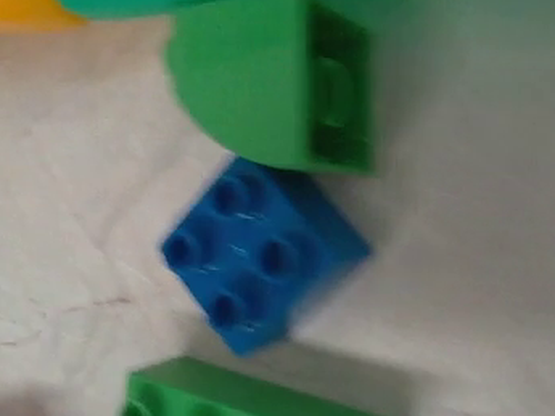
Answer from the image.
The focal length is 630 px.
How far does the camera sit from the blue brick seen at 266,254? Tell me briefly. Looks like 4.9 inches.
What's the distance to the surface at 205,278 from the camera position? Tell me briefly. Somewhere near 5.3 inches.
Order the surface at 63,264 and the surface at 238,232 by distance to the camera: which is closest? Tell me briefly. The surface at 238,232, I think.
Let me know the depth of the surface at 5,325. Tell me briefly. Approximately 7.8 inches.
